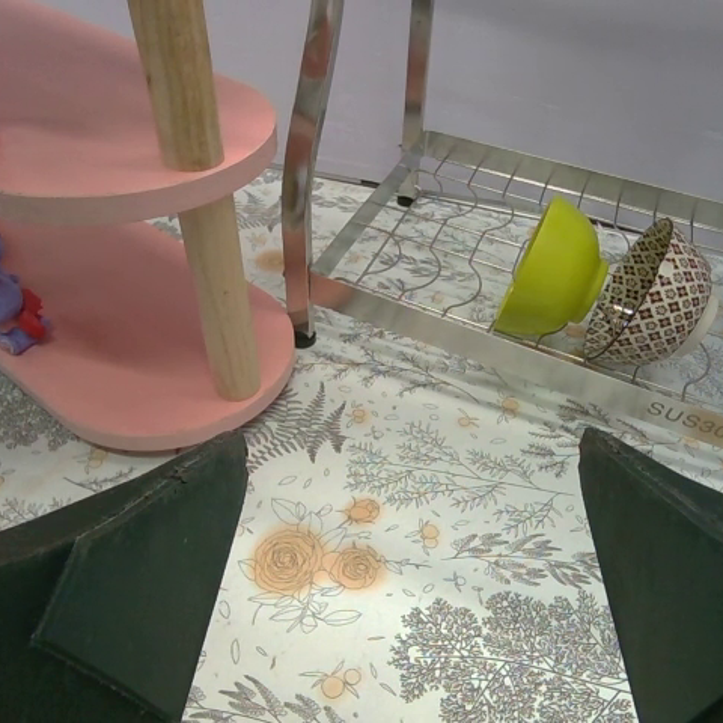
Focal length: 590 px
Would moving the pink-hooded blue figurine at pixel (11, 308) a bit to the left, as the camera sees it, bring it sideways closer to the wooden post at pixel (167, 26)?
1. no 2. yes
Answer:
1
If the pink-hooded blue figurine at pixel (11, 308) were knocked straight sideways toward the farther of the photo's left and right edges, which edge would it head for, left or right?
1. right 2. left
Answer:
1
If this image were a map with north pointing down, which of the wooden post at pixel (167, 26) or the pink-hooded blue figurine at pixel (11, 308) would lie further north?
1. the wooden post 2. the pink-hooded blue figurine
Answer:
2
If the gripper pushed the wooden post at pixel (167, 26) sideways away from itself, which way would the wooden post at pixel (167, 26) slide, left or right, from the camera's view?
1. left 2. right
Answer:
1
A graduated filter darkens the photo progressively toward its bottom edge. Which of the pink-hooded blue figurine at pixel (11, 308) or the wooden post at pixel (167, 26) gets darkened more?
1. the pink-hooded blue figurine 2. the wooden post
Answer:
1
